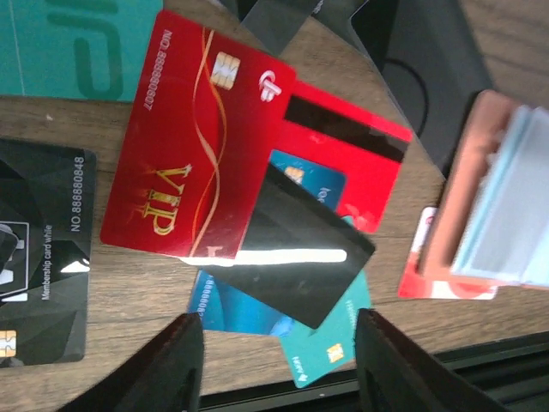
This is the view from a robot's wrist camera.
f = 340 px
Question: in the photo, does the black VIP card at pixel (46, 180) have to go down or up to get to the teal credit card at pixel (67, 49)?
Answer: up

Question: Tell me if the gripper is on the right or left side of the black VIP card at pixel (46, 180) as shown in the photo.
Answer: right

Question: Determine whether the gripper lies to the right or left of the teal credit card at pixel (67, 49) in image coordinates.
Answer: right

